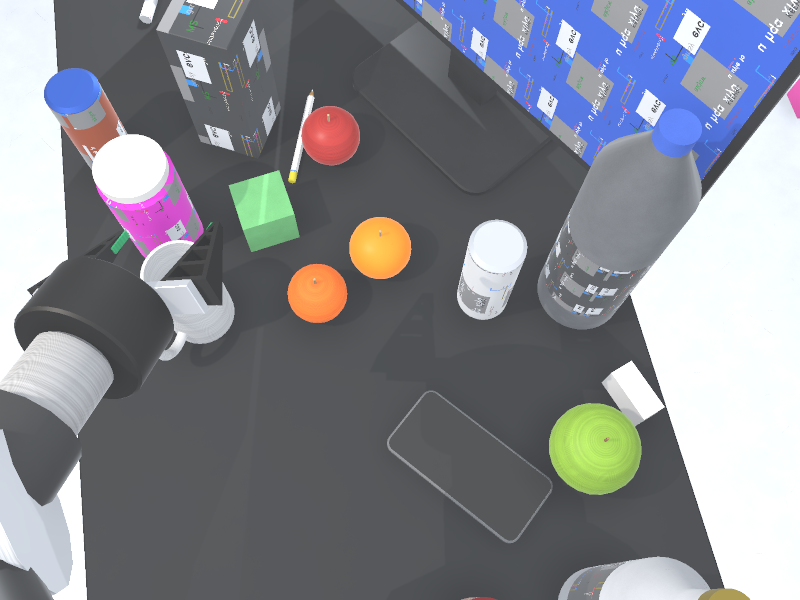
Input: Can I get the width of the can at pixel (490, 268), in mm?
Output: 50 mm
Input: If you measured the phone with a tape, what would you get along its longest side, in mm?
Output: 154 mm
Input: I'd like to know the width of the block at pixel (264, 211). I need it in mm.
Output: 54 mm
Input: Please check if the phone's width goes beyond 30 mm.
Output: Yes
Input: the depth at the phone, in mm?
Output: 766 mm
